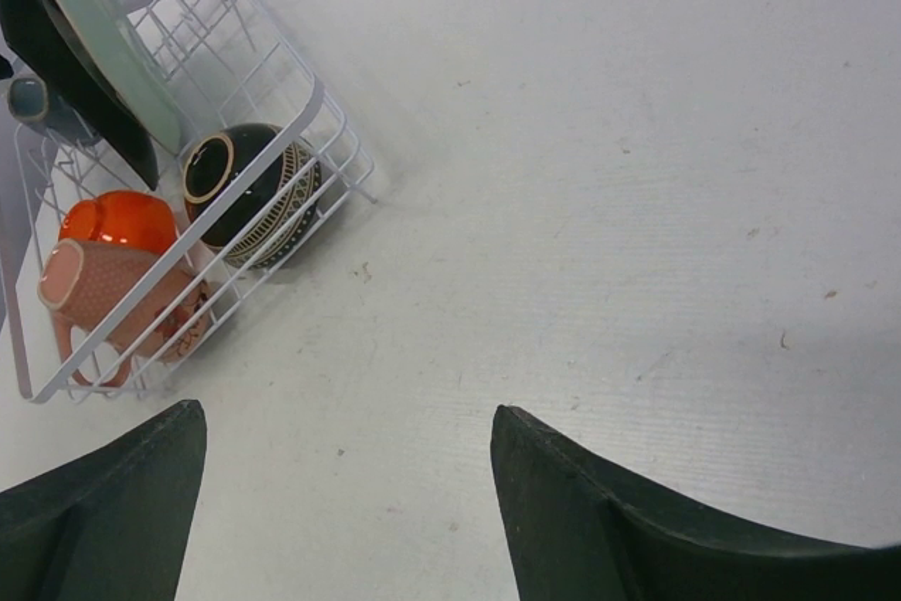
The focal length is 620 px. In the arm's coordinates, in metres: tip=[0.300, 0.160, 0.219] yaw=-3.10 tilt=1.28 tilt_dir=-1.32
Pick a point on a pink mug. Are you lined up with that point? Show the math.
Pink mug: at (95, 270)
Going straight down, the gripper lands at: (586, 489)
Error right in the picture ≈ -0.274 m
Error up in the picture ≈ 0.151 m
Picture right, in the arm's axes = (cos(yaw), sin(yaw)) = (cos(-3.10), sin(-3.10)) = (-0.999, -0.042)
Picture up, in the arm's axes = (-sin(yaw), cos(yaw)) = (0.042, -0.999)
Move = error right × picture right + error up × picture up = -0.274 × (-0.999, -0.042) + 0.151 × (0.042, -0.999) = (0.280, -0.139) m
Goal = tip + move = (0.300, 0.160) + (0.280, -0.139) = (0.580, 0.021) m
Length of the move = √(0.280² + (-0.139)²) = 0.313 m
Lined up (within 0.02 m)? 0.313 ≥ 0.02, so no
